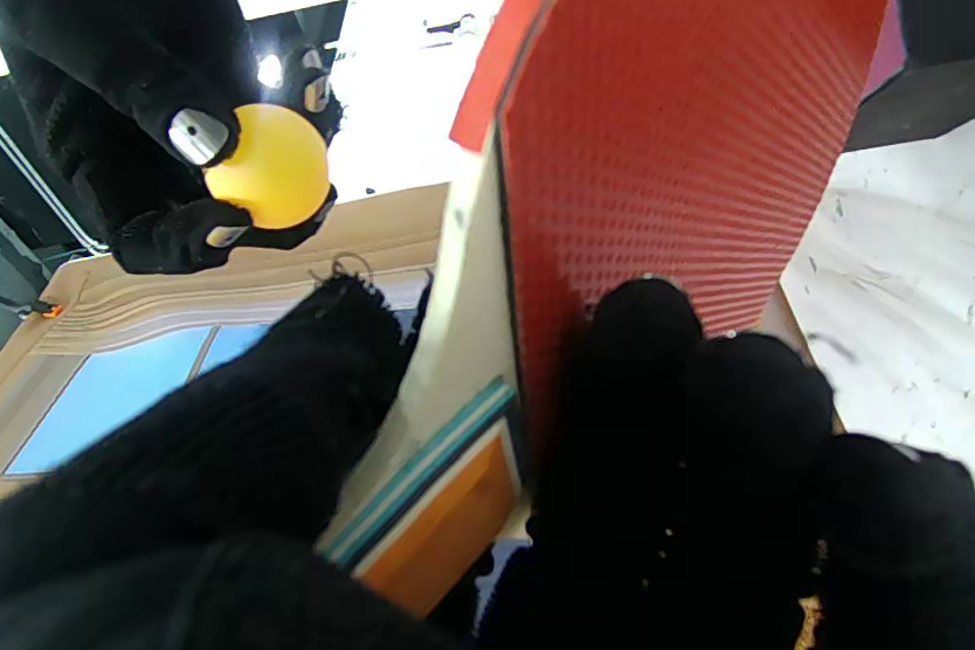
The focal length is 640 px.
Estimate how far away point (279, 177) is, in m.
0.204
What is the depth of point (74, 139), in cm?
21.6
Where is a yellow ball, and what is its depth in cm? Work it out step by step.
Pixel: (268, 179)
Edges: (250, 214), (299, 115)
Size in pixels = √((299 − 250)² + (214 − 115)²) = 110 px
True size ≈ 3.6 cm
Distance from the camera = focal length × true size / size in pixels = 640 × 3.6 / 110 = 20.9 cm
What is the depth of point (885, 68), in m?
0.210
